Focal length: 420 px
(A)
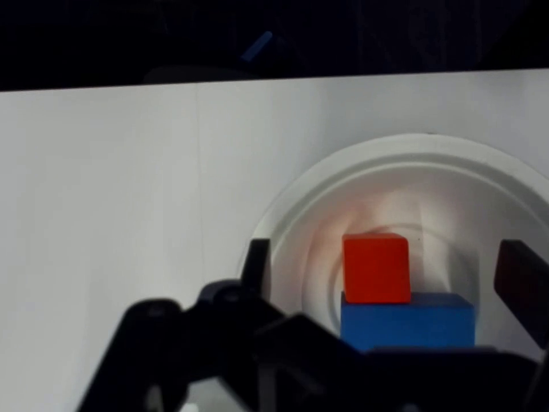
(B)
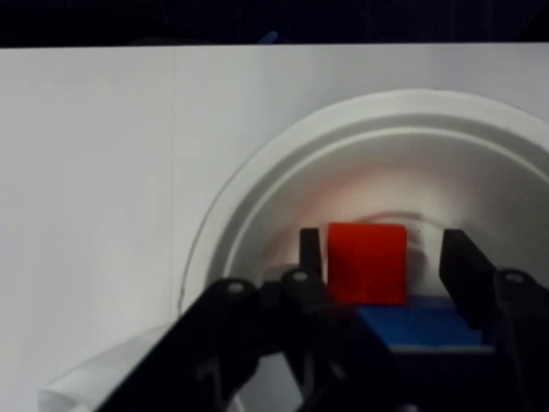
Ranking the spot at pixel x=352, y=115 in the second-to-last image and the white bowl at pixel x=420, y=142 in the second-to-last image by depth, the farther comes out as the spot at pixel x=352, y=115 in the second-to-last image.
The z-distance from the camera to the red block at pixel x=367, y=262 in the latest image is 6.7 in.
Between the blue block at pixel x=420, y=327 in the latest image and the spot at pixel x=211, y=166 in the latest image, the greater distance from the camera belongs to the spot at pixel x=211, y=166 in the latest image.
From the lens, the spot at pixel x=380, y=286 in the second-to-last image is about 7.6 in away.
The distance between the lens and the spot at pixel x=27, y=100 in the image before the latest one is 10.4 in.
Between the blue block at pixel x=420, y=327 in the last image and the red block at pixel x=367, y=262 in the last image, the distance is 1.3 in.
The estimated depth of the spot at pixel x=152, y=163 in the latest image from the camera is 8.4 in.
